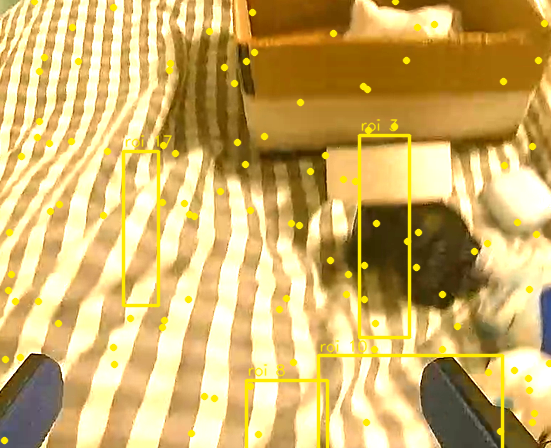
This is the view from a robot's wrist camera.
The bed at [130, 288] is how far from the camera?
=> The bed at [130, 288] sits about 6.8 inches away.
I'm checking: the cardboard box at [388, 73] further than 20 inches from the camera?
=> nope
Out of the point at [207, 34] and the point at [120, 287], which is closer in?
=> Closer: the point at [120, 287]
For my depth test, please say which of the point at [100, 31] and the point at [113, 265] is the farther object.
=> I'd go with the point at [100, 31].
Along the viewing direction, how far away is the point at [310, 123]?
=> Roughly 11.4 inches from the viewpoint.
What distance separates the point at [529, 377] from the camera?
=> It's about 6.7 inches away.
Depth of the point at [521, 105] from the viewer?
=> Close to 11.1 inches.
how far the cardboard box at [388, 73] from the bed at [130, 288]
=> It's about 7.9 inches.
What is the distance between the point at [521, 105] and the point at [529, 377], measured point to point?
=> roughly 8.0 inches
